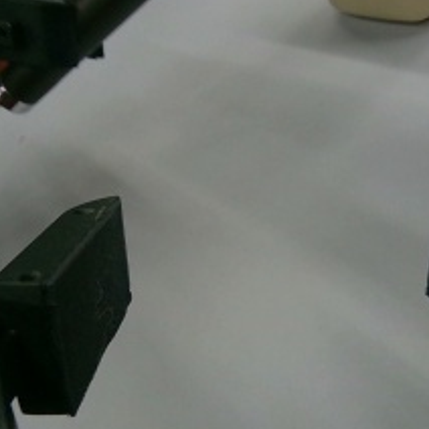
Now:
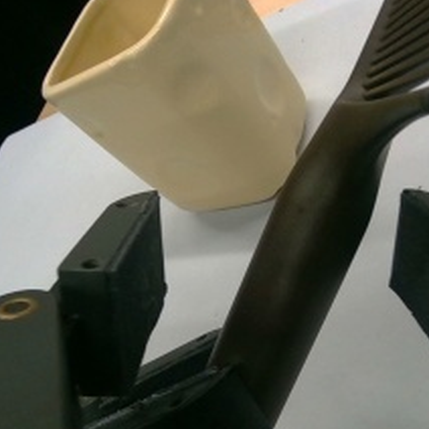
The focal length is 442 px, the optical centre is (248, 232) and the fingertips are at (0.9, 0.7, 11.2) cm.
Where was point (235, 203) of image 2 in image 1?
[383, 16]
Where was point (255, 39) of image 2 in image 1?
out of view
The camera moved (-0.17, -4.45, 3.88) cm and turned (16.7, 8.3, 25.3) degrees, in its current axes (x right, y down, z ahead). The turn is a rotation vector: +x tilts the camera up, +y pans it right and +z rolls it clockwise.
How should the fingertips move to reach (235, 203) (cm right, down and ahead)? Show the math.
Match in image 1: (383, 16)
Lens distortion: small
With the camera's turn undone = (383, 16) rotated by (-16.7, -8.3, -25.3) degrees = (241, 140)
Shift in y = 140 - 203 = -63 px
Pixels from centre = 140 - 232 = -92 px
Depth = (focal length · move down - pixels from centre · move ahead) / shift = (442 · (-4.45) - (-92) · 3.88) / (-63) = (-1966.9 - (-356.96)) / (-63) = -1609.94 / (-63) = 25.6 cm
Right of the camera = (x - centre x) · depth / focal length = (235 - 248) · 25.6 / 442 = -0.8 cm
Down from the camera = (y - centre y) · depth / focal length = (203 - 232) · 25.6 / 442 = -1.7 cm
Offset = (right, down, depth) - fingertips = (-0.8, -1.7, 25.6) - (0.9, 0.7, 11.2) = (-1.7, -2.4, 14.4) cm
Is that point where the fingertips would close? no
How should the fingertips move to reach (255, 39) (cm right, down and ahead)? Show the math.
Match in image 1: out of view, so can't triangulate
Depth ≈ 21.2 cm
Right of the camera = (x - centre x) · depth / focal length = (255 - 248) · 21.2 / 442 = 0.3 cm
Down from the camera = (y - centre y) · depth / focal length = (39 - 232) · 21.2 / 442 = -9.3 cm
Offset = (right, down, depth) - fingertips = (0.3, -9.3, 21.2) - (0.9, 0.7, 11.2) = (-0.6, -10.0, 10.0) cm
Is that point where the fingertips would close? no
